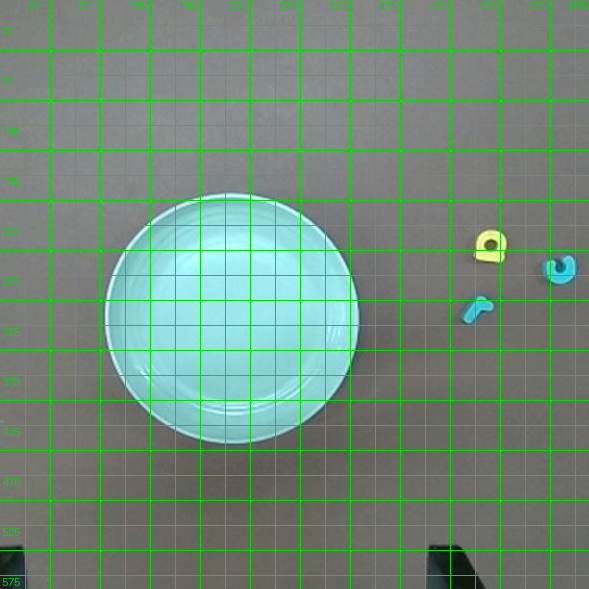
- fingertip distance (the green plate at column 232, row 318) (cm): 38.9
